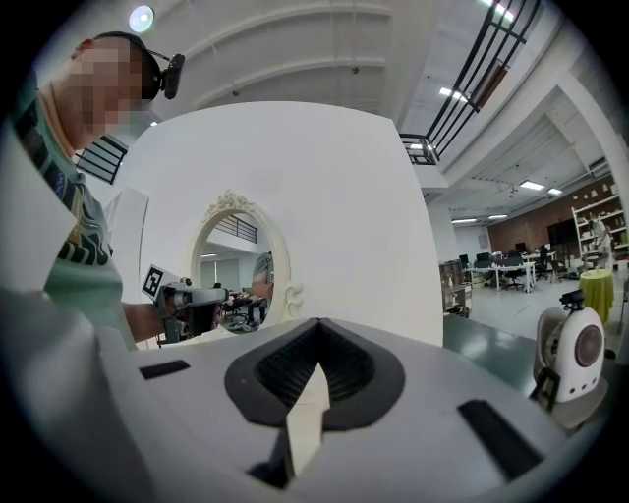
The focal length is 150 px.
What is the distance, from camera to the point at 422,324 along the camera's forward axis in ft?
1.67

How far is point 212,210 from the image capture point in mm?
625

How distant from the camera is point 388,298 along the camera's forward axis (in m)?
0.54

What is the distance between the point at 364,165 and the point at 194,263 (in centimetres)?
97.0

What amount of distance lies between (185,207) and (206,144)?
0.49m

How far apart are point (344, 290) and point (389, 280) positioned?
0.613 ft

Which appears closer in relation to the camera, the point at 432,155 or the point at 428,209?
the point at 432,155

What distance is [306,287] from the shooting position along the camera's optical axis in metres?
0.58

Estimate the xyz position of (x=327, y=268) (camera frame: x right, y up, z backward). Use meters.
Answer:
(0.041, -0.082, -0.580)

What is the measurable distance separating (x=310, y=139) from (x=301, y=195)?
1.170 feet

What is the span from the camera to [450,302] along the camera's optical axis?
10.126 feet

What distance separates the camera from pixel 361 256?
1.891ft

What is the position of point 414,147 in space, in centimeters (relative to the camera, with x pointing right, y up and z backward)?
(216.1, 224.0, -259.8)

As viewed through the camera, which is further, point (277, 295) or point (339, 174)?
point (339, 174)

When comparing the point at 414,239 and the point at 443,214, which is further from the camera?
the point at 443,214

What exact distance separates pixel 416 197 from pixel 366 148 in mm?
349

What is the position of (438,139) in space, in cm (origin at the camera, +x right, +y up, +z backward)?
(262.0, 235.6, -222.6)

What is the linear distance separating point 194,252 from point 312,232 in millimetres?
607

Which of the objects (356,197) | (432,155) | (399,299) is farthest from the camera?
(432,155)

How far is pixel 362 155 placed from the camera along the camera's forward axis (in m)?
0.65

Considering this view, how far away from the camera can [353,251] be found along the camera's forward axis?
0.58 metres

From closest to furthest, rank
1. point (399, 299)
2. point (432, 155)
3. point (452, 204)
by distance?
point (399, 299)
point (432, 155)
point (452, 204)

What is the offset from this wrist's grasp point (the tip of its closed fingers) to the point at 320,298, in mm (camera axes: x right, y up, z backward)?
(20, -145, -460)

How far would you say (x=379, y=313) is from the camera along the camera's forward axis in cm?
53.6

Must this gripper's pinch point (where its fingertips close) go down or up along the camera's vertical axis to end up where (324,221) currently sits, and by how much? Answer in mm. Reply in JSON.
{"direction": "up", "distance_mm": 163}

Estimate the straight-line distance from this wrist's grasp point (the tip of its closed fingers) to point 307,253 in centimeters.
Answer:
49.0

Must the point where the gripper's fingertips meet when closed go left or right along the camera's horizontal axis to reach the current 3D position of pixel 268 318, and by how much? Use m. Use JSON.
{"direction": "left", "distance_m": 0.181}
